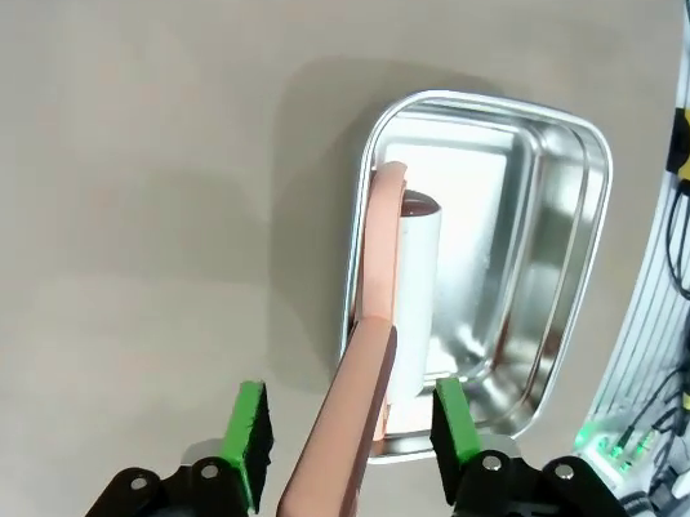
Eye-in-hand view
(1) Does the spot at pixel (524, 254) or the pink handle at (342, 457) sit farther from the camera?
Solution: spot at pixel (524, 254)
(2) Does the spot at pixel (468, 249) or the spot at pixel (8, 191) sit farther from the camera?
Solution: spot at pixel (468, 249)
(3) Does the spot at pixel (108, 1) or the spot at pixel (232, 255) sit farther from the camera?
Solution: spot at pixel (232, 255)
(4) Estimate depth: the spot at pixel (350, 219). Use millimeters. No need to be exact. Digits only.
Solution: 237
